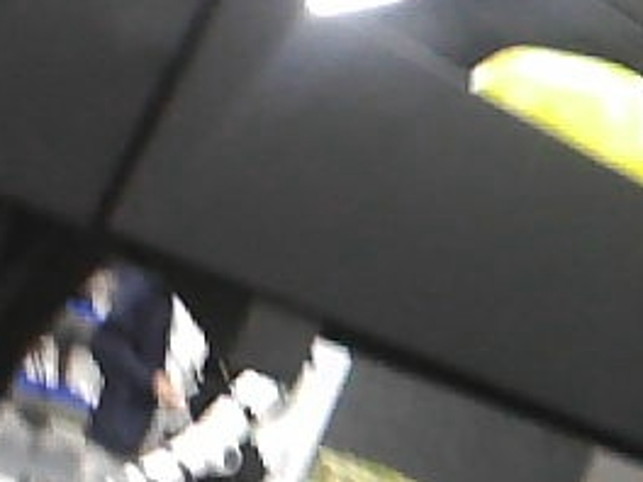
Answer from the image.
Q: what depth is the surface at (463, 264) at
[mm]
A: 447 mm.
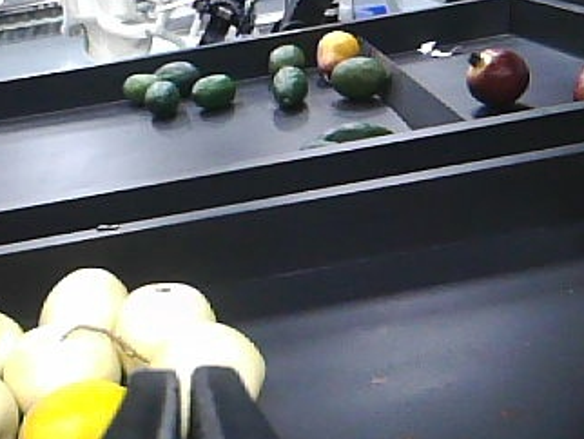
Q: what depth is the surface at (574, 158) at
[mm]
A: 884 mm.
